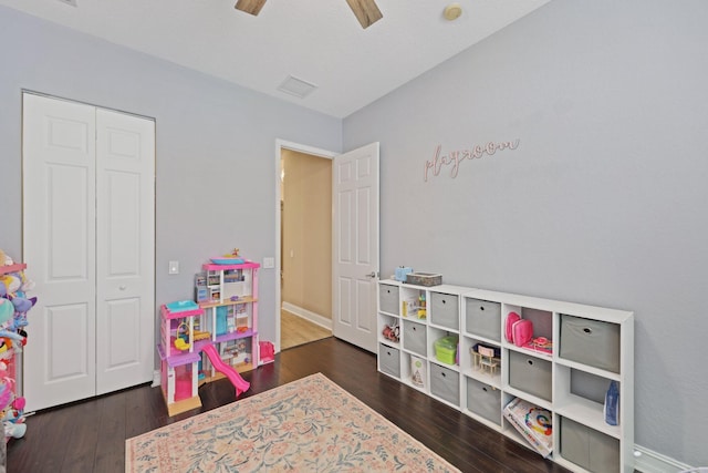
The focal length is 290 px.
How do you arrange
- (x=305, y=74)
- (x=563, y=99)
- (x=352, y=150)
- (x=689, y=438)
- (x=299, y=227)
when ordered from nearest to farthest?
(x=689, y=438)
(x=563, y=99)
(x=305, y=74)
(x=352, y=150)
(x=299, y=227)

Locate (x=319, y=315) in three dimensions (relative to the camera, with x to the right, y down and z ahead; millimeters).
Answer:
(-535, 1206, 4480)

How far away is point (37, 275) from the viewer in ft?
7.21

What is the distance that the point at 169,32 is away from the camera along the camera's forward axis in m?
2.35

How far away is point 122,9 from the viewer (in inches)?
82.9

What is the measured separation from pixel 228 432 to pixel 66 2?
3193 millimetres

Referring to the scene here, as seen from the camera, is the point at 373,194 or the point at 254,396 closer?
the point at 254,396

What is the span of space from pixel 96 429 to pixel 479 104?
3775 millimetres

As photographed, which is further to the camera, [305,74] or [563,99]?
[305,74]

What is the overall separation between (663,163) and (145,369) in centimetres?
405

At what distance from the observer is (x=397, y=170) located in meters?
3.18

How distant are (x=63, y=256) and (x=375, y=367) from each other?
2.87m

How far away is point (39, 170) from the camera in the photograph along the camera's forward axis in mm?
2191

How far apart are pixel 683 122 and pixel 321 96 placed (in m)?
2.96

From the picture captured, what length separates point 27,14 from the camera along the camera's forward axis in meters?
2.15

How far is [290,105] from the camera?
3480 mm

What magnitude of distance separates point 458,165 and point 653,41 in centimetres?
131

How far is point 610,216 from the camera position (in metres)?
1.79

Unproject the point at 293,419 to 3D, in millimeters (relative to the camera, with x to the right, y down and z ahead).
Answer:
(-440, 1333, 2131)

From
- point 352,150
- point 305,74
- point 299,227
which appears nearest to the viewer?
point 305,74

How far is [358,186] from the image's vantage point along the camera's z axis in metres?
3.49

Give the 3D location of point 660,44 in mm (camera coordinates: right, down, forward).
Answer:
(1709, -1065, 1624)

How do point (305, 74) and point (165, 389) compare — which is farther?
point (305, 74)
